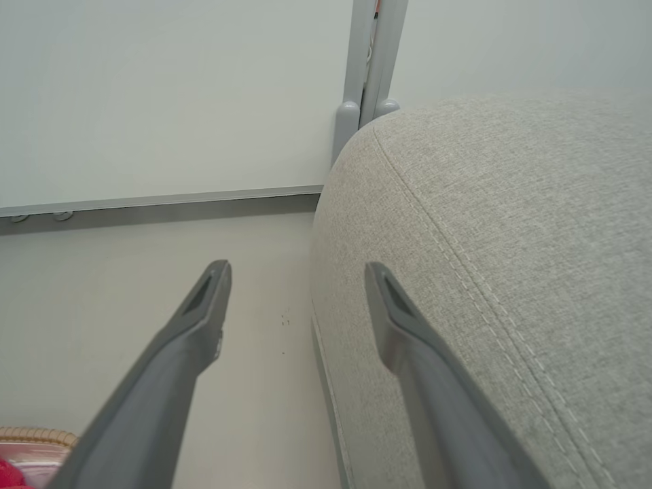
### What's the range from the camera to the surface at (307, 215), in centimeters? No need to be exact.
69

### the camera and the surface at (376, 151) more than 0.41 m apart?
No

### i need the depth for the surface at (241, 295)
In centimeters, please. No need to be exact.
54

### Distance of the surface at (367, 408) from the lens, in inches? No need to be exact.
9

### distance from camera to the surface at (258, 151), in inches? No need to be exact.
22

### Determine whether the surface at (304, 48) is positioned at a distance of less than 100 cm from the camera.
Yes

